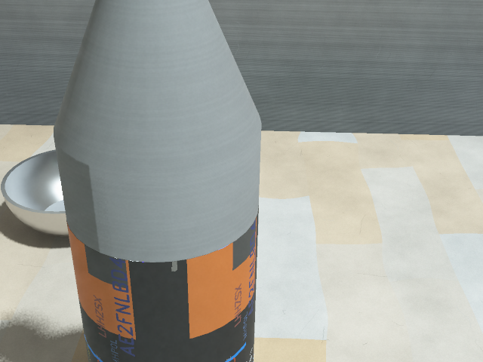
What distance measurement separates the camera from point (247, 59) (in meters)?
0.78

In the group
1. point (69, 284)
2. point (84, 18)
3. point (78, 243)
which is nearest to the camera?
point (78, 243)

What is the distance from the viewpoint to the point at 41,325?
0.40 meters

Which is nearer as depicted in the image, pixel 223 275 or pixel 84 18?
pixel 223 275

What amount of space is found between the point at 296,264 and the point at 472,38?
17.87 inches

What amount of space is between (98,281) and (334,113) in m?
0.62

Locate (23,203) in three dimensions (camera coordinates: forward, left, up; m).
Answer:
(0.494, 0.173, -0.018)

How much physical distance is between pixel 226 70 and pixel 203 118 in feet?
0.07

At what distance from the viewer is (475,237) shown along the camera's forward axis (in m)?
0.49

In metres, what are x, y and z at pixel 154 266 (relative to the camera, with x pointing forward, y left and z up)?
(0.218, 0.030, -0.030)

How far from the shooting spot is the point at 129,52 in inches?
7.64

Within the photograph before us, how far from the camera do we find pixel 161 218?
208mm

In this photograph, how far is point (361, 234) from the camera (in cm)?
49.0

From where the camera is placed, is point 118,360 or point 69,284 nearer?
point 118,360

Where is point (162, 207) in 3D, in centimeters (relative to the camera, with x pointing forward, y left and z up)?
(20.6, 2.6, -0.9)

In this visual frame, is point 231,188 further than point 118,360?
No

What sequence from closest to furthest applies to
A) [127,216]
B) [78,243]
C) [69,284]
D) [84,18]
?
[127,216]
[78,243]
[69,284]
[84,18]

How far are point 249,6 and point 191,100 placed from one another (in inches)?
22.82

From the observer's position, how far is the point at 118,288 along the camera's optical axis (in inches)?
8.89

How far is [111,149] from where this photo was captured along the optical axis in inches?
7.84

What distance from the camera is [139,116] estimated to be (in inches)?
7.72

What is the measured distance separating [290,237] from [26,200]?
0.21 metres
